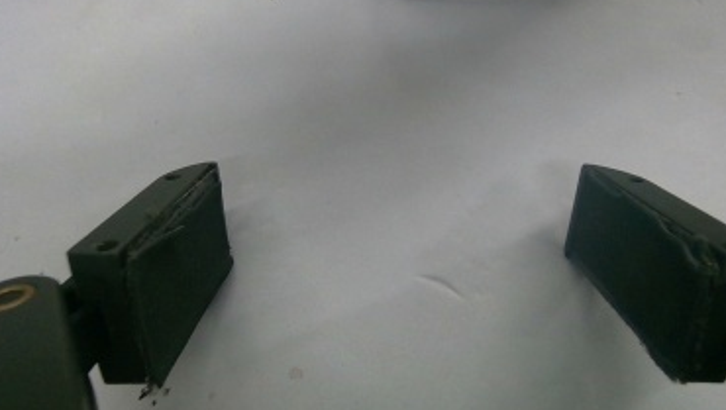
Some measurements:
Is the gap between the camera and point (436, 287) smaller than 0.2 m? Yes
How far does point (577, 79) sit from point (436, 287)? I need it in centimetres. 7.6 cm
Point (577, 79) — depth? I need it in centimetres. 12.3 cm
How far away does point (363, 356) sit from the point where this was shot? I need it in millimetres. 95 mm
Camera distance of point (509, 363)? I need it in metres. 0.094 m
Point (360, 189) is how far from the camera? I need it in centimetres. 11.0 cm
